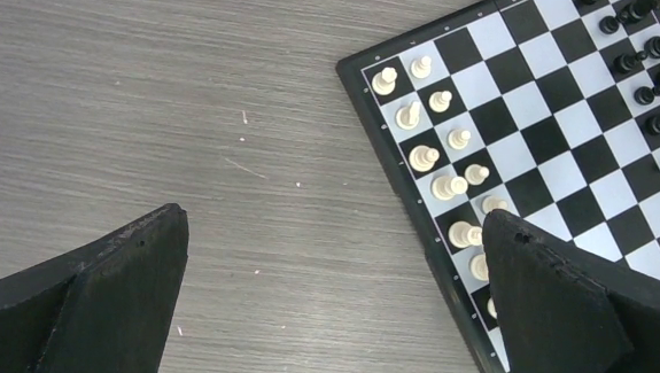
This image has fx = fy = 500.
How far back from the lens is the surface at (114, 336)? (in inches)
about 4.1 inches
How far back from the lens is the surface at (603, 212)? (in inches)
about 15.4 inches
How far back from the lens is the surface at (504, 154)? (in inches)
about 15.2 inches
